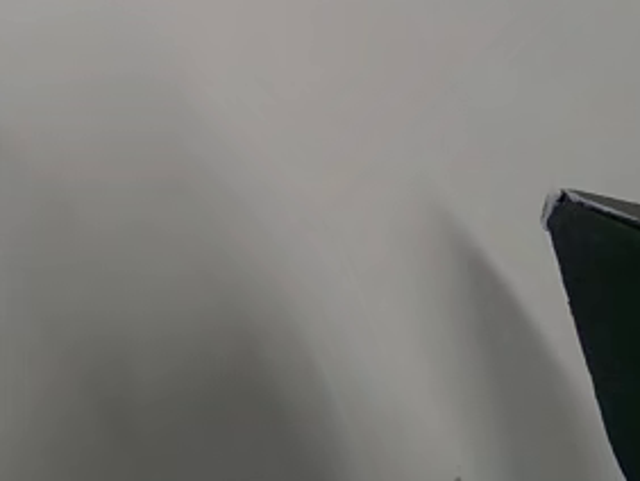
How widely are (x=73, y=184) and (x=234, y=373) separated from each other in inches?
1.33

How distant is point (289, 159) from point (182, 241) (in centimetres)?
2.1

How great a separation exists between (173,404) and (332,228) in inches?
1.33

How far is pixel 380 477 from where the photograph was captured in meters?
0.113

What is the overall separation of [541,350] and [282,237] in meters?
0.037

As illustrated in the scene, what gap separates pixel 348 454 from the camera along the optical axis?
0.372 ft

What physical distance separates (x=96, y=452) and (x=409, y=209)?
0.181 ft

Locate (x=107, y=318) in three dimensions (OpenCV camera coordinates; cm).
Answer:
(-2.7, 1.0, 11.3)

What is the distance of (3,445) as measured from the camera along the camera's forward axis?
0.334 ft

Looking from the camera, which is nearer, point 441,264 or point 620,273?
point 620,273

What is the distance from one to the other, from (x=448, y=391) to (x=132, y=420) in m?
0.040

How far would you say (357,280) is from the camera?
12.4 centimetres

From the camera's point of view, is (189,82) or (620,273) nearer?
(620,273)

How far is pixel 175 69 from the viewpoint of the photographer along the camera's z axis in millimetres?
132

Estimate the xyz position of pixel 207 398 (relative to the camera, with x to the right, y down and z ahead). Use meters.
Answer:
(-0.014, 0.020, 0.112)

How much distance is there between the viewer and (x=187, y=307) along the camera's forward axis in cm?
11.7

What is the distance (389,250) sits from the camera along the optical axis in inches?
5.00

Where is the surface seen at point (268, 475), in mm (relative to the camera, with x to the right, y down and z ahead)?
(-6, 28, 110)

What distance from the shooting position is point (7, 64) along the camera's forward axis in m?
0.126

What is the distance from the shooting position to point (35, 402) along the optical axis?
105 mm
